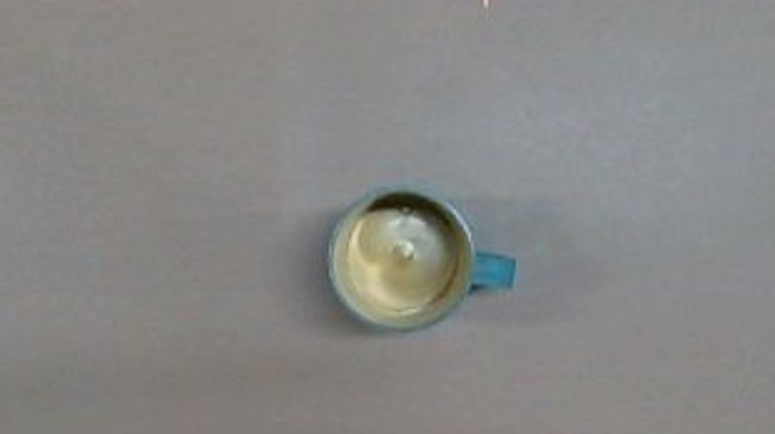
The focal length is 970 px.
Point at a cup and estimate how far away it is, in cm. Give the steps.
Pixel: (404, 255)
Endpoints: (335, 291), (467, 227)
Size in pixels = √((467 − 335)² + (291 − 227)²) = 147 px
True size ≈ 9.1 cm
Depth = focal length × true size ÷ size in pixels = 970 × 9.1 ÷ 147 = 60.0 cm
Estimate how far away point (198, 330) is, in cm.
63.6
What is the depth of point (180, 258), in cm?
63.5
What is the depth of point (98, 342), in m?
0.64
